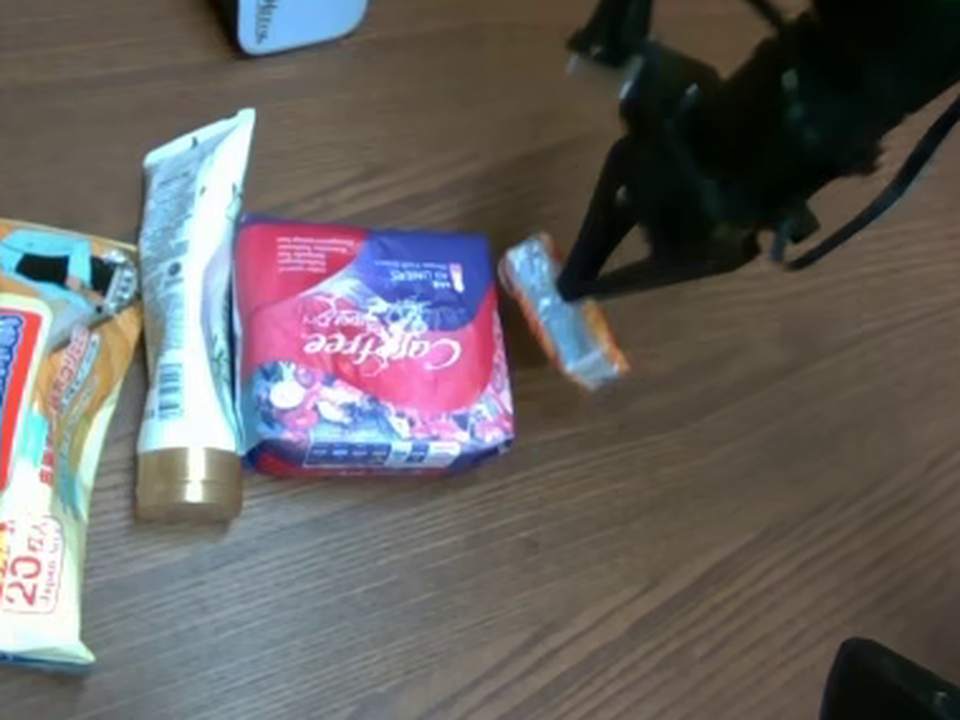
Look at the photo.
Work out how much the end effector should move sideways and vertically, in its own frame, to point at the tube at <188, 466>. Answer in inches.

It's 3.3 in left and 4.5 in down.

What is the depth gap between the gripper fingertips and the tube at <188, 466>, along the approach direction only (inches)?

Approximately 9.3 in.

